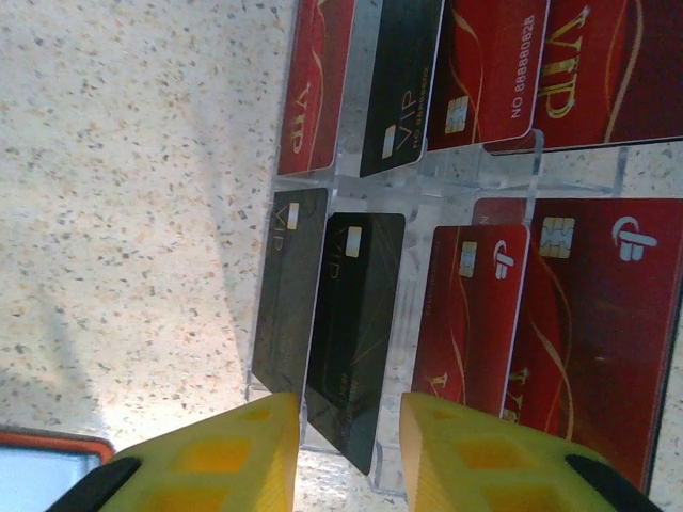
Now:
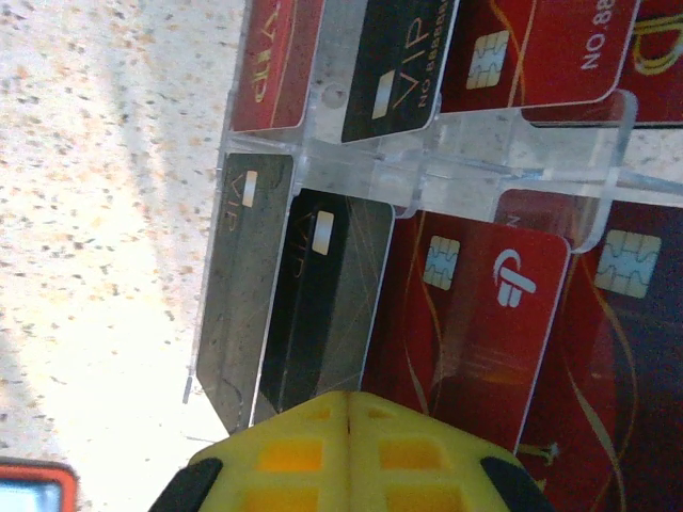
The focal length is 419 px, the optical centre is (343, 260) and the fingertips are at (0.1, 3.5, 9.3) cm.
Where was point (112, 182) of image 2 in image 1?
[153, 206]
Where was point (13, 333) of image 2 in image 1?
[70, 326]
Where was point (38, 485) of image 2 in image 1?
[83, 455]
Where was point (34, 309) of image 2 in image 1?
[88, 307]
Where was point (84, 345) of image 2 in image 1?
[126, 336]
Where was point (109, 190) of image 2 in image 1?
[151, 212]
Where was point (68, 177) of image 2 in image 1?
[121, 203]
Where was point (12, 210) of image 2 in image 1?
[77, 228]
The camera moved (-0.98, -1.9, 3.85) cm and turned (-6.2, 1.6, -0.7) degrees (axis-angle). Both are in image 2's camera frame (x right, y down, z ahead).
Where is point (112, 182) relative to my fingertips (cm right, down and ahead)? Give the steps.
In image 1: (153, 206)
Lens distortion: small
Corrected for the turn = (153, 206) rotated by (6.2, -1.6, 0.7) degrees = (136, 156)
Parallax in y = 156 - 182 = -26 px
Pixels from centre = 156 - 260 = -104 px
Depth = (focal length · move down - pixels from centre · move ahead) / parallax = (419 · (-1.9) - (-104) · 3.85) / (-26) = (-796.1 - (-400.4)) / (-26) = -395.7 / (-26) = 15.2 cm
Right of the camera = (x - centre x) · depth / focal length = (112 - 343) · 15.2 / 419 = -8.4 cm
Down from the camera = (y - centre y) · depth / focal length = (182 - 260) · 15.2 / 419 = -2.8 cm
Offset = (right, down, depth) - fingertips = (-8.4, -2.8, 15.2) - (0.1, 3.5, 9.3) = (-8.5, -6.3, 5.9) cm
Between the fingers? no
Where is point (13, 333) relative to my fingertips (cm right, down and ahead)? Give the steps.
In image 1: (70, 326)
Lens distortion: small
Corrected for the turn = (70, 326) rotated by (6.2, -1.6, 0.7) degrees = (56, 278)
Parallax in y = 278 - 333 = -55 px
Pixels from centre = 278 - 260 = 18 px
Depth = (focal length · move down - pixels from centre · move ahead) / parallax = (419 · (-1.9) - 18 · 3.85) / (-55) = (-796.1 - 69.3) / (-55) = -865.4 / (-55) = 15.7 cm
Right of the camera = (x - centre x) · depth / focal length = (13 - 343) · 15.7 / 419 = -12.4 cm
Down from the camera = (y - centre y) · depth / focal length = (333 - 260) · 15.7 / 419 = 2.7 cm
Offset = (right, down, depth) - fingertips = (-12.4, 2.7, 15.7) - (0.1, 3.5, 9.3) = (-12.5, -0.8, 6.4) cm
Between the fingers? no
